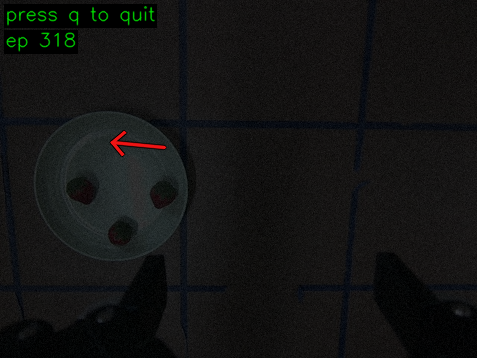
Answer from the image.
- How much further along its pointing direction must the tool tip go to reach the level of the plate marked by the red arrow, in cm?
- 30.8cm
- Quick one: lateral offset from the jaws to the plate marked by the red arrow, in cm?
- Left: 19.2cm
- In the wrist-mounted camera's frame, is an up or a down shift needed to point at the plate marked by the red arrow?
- Up
